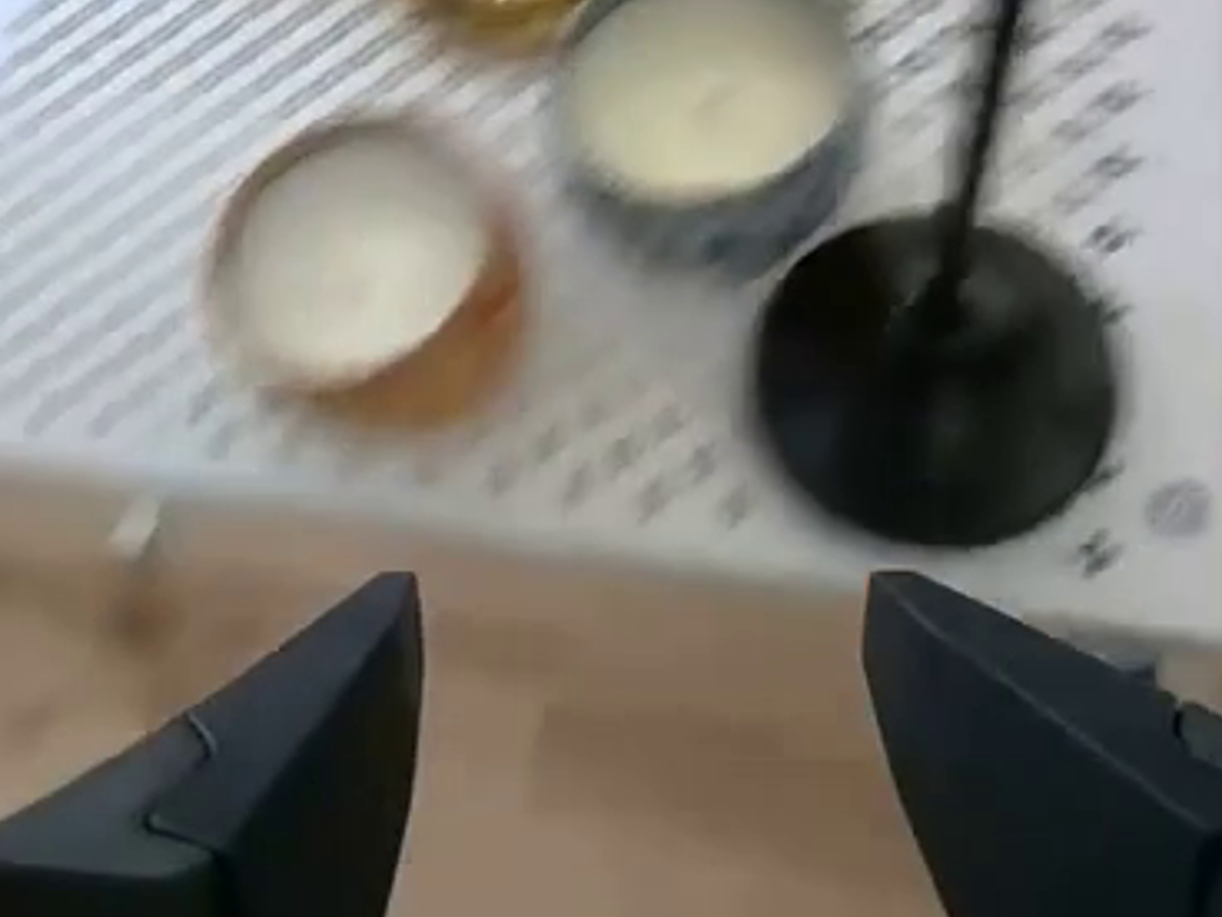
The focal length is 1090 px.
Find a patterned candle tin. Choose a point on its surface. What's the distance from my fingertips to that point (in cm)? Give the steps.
Where the fingertips would meet: pixel (669, 633), depth: about 10.9 cm
Patterned candle tin: pixel (728, 230), depth: about 20.2 cm
Forward = object depth - fingertip depth = 20.2 - 10.9 = 9.3 cm
Right of the fingertips: about 2.0 cm
Down from the fingertips: about -5.9 cm
Distance = sqrt(forward^2 + right^2 + down^2) = sqrt(9.3^2 + 2.0^2 + (-5.9)^2) = 11.2 cm
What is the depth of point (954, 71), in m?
0.23
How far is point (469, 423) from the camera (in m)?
0.23
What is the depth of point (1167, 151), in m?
0.21
